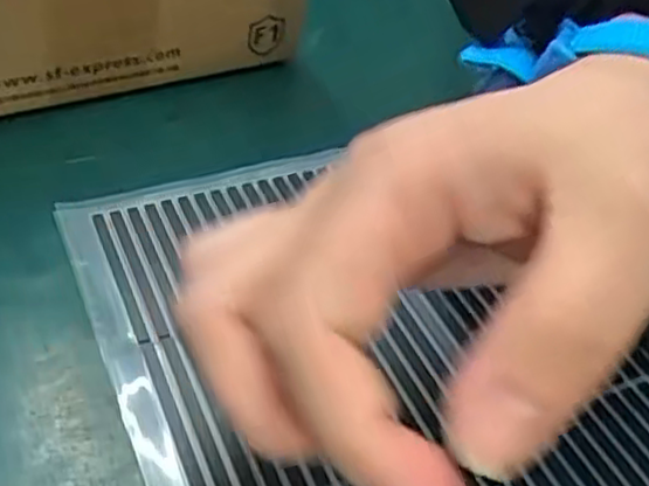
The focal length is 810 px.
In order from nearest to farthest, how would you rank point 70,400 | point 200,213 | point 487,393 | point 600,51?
point 487,393 < point 600,51 < point 70,400 < point 200,213

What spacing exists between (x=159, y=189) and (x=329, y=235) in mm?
154

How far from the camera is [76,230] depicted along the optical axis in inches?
11.07

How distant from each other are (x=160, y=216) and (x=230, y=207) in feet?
0.094

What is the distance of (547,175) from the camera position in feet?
0.525

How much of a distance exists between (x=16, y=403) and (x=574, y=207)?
164 mm

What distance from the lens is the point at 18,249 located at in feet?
0.891

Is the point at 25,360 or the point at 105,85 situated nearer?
the point at 25,360

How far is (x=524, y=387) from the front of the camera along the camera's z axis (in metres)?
0.147

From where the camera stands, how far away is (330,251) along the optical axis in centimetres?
15.4

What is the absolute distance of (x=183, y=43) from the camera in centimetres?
33.1

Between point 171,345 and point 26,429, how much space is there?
49 millimetres

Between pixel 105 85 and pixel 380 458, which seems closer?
pixel 380 458

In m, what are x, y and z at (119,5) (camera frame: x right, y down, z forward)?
(-0.080, -0.093, 0.303)

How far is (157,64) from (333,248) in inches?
8.16

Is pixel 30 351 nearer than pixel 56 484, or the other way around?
pixel 56 484

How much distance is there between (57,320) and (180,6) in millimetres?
140

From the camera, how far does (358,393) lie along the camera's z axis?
0.148m

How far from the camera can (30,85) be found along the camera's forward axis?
309 mm

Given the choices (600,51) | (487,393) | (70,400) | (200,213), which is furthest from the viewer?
(200,213)

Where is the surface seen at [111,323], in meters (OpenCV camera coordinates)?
(-0.067, 0.025, 0.253)

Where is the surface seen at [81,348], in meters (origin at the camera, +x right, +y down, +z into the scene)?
(-0.075, 0.032, 0.246)

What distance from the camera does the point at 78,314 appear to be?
10.01 inches
